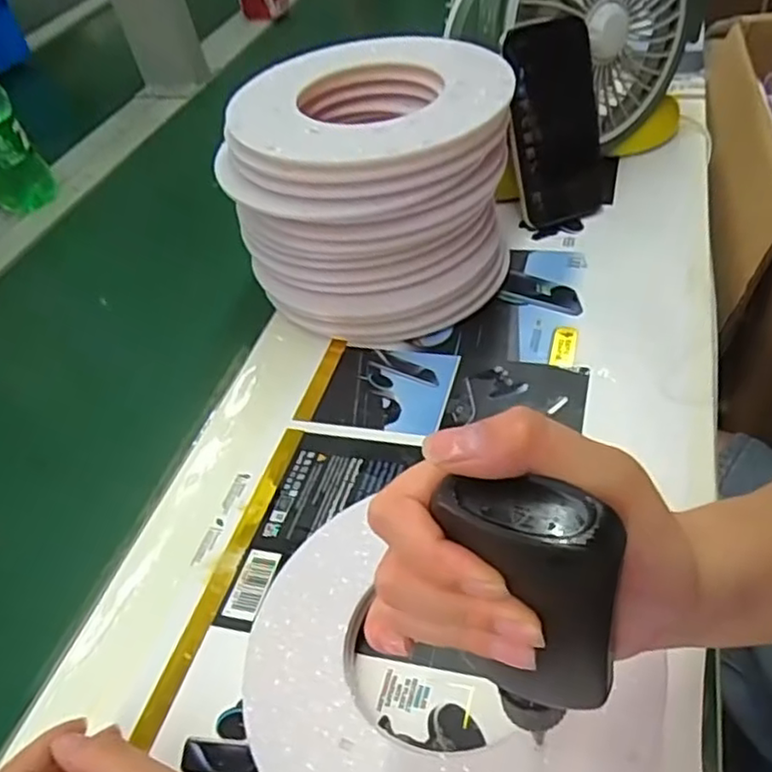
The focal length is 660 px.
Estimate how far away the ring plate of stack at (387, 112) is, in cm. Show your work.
Edges: (224, 133), (512, 74)
True size ~ 19.7 cm
Apparent size = sqrt((512 - 224)**2 + (133 - 74)**2) = 294 px
Depth = focal length * true size / apparent size = 660 * 19.7 / 294 = 44.2 cm
